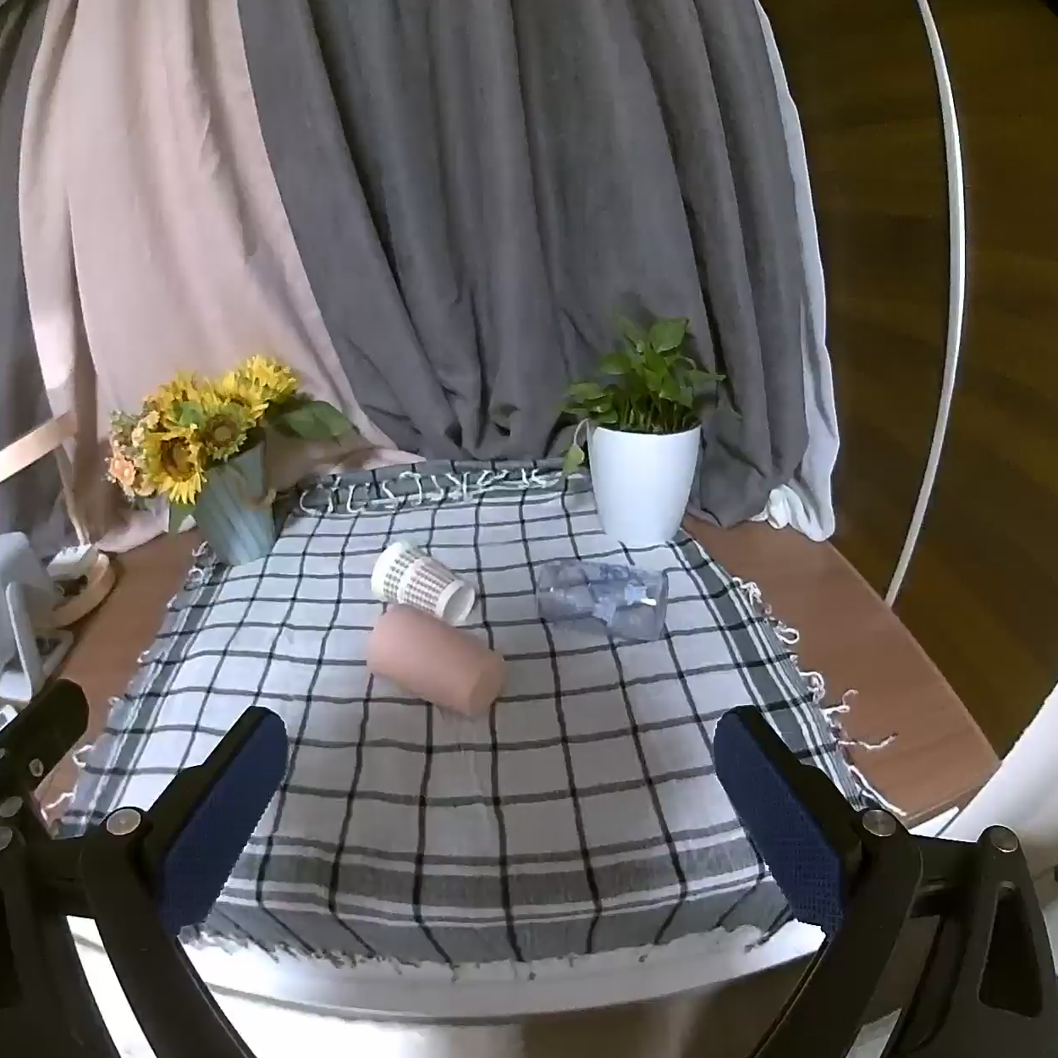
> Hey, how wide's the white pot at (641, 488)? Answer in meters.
0.12 meters
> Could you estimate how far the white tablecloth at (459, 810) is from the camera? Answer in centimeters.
36 centimeters
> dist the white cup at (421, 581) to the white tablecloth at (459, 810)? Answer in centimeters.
24 centimeters
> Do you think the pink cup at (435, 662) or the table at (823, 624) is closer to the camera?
The pink cup
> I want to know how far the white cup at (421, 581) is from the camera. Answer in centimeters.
52 centimeters
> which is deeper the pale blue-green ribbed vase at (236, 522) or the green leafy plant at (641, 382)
The pale blue-green ribbed vase
